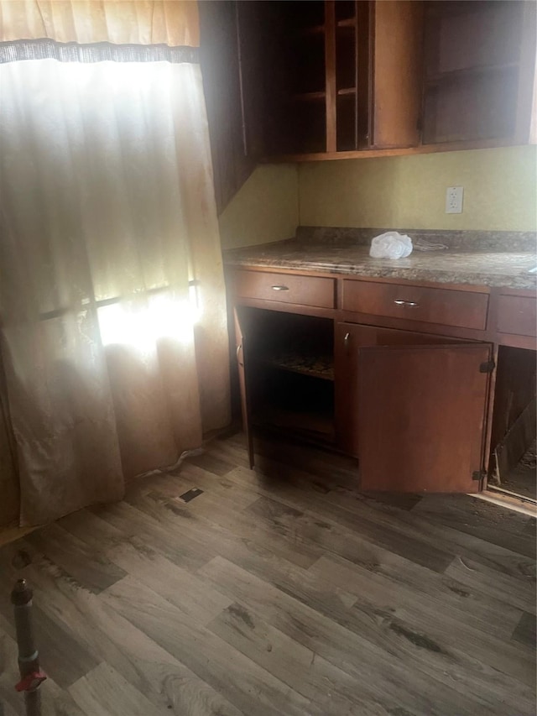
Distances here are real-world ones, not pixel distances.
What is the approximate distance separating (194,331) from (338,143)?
3.53ft

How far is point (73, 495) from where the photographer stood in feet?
7.29

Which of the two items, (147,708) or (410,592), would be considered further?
(410,592)

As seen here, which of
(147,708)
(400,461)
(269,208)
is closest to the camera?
(147,708)

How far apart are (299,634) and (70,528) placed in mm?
1026

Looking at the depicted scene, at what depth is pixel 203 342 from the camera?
2641 mm

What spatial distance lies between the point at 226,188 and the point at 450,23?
116cm

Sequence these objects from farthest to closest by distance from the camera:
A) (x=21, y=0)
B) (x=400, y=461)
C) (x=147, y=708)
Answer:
1. (x=400, y=461)
2. (x=21, y=0)
3. (x=147, y=708)

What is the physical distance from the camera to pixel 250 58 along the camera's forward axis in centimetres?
249

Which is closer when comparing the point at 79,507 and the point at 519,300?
the point at 519,300

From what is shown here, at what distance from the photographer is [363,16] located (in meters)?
2.15

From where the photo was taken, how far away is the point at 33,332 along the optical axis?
77.9 inches

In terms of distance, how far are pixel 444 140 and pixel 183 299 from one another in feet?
4.35

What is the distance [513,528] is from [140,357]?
1.58 metres

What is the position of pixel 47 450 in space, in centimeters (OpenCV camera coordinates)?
(-83, 35, 210)

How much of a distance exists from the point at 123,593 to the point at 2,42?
69.8 inches

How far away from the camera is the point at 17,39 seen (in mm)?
1747

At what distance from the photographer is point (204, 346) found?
2.65 m

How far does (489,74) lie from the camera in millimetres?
2248

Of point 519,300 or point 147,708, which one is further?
point 519,300

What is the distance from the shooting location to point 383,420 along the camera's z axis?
214cm

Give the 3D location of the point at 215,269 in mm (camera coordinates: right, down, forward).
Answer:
(-243, -401, 2535)

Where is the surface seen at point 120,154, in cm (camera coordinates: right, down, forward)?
(-56, -77, 211)
